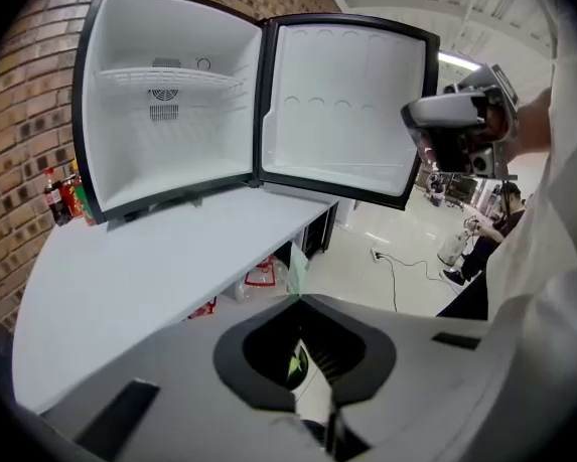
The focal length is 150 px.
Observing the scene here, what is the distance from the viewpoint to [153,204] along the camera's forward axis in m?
0.27

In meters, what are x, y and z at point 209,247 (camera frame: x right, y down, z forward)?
(-0.129, 0.028, 0.236)

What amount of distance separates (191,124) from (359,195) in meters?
0.57

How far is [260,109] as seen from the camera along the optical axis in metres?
0.31

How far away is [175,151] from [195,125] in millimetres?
112

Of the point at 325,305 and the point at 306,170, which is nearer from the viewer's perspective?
the point at 325,305

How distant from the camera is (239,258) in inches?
8.90

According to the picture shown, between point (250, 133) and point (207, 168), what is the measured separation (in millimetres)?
194

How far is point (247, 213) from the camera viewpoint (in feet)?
1.09

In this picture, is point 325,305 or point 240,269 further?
point 240,269

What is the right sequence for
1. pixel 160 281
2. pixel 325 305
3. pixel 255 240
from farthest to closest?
pixel 255 240 > pixel 160 281 > pixel 325 305

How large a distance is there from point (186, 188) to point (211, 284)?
0.26 m

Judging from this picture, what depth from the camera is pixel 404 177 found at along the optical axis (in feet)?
0.88

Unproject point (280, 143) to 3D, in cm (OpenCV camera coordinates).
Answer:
(-2.1, -21.7, 34.3)

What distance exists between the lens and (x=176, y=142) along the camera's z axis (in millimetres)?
395

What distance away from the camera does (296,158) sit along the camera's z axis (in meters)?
0.35

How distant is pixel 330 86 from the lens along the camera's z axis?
24.3 cm
